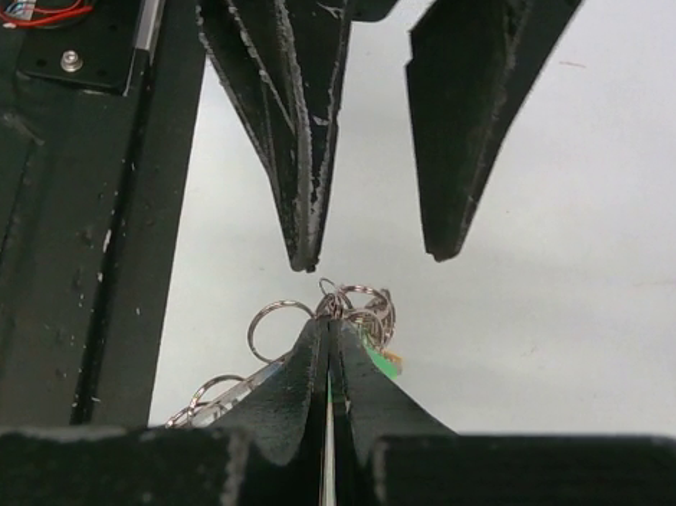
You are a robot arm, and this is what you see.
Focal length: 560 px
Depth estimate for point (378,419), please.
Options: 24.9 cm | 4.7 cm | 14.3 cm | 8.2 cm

8.2 cm

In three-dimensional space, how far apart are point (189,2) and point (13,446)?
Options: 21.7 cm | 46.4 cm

46.4 cm

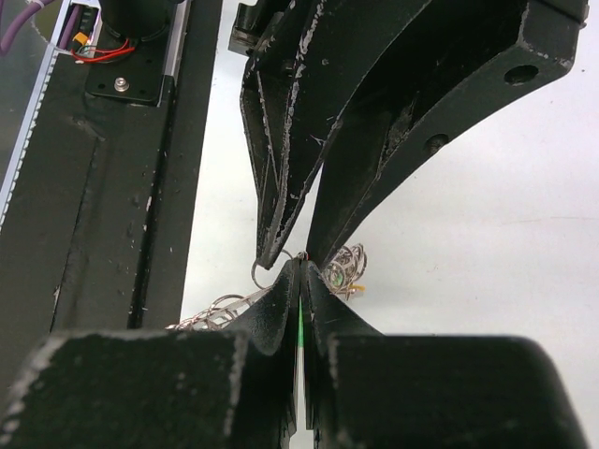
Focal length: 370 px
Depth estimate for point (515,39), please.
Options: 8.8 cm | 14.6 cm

8.8 cm

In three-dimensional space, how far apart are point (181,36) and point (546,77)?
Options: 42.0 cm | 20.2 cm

42.0 cm

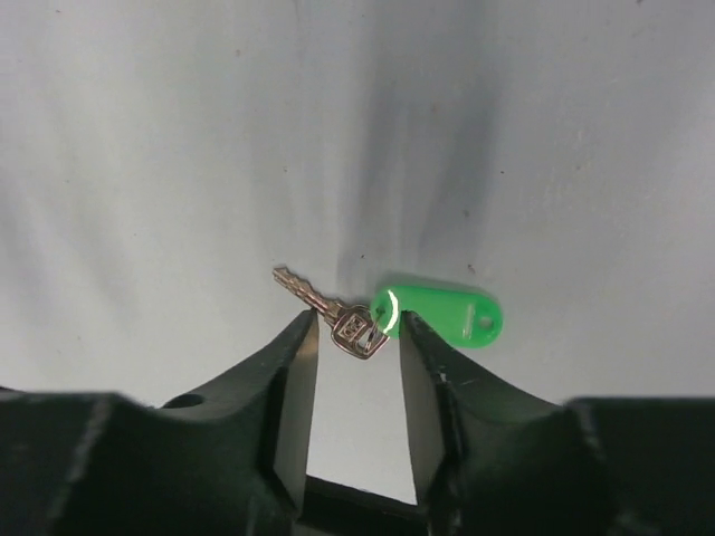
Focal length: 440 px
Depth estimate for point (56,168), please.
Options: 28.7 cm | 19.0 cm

19.0 cm

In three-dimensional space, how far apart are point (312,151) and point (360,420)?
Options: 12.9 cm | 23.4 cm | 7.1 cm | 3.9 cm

12.9 cm

